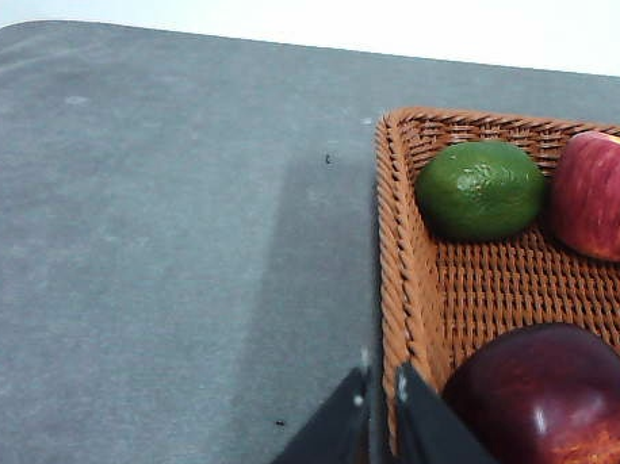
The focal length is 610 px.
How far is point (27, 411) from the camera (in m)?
0.248
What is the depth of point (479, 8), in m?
0.689
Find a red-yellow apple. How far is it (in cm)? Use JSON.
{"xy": [616, 186], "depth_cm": 32.8}
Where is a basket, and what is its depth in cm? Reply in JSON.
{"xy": [450, 296], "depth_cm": 32.1}
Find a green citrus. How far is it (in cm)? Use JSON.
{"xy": [481, 190], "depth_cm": 33.6}
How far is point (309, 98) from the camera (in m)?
0.576
